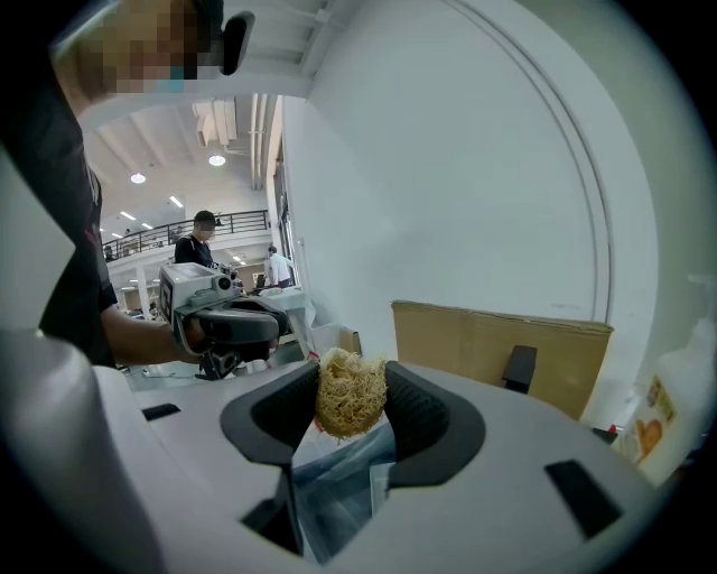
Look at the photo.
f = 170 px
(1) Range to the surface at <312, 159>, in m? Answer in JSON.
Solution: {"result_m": 1.22}
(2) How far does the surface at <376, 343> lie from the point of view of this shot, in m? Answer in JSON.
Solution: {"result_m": 0.80}
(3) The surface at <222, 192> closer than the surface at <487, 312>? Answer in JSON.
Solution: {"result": false}
